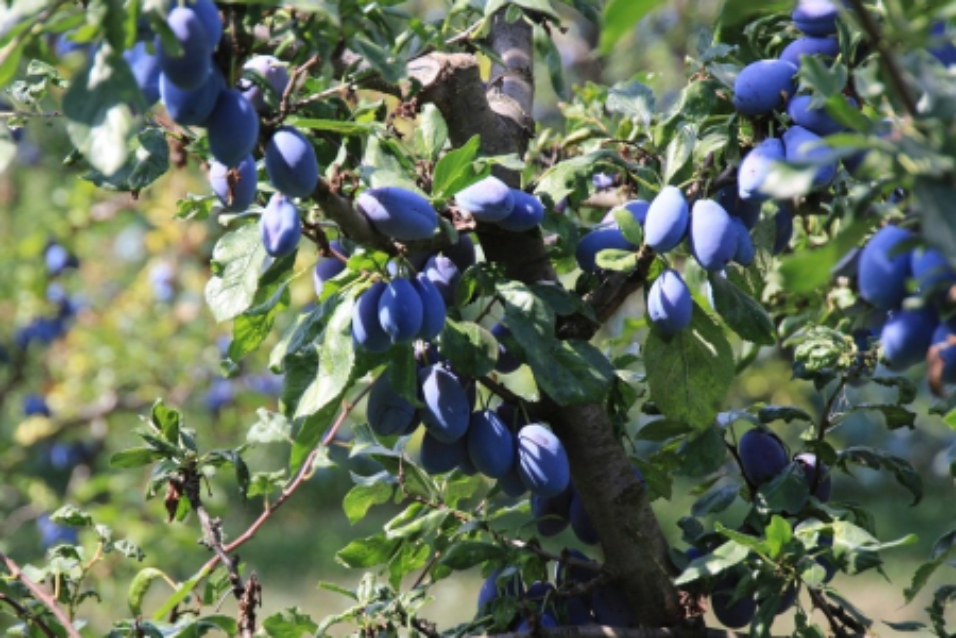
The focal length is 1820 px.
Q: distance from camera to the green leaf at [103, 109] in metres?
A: 0.893 metres
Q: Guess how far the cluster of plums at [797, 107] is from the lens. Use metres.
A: 1.105 metres
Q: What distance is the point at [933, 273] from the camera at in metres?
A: 0.874 metres
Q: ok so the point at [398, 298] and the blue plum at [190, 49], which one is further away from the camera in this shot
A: The point at [398, 298]
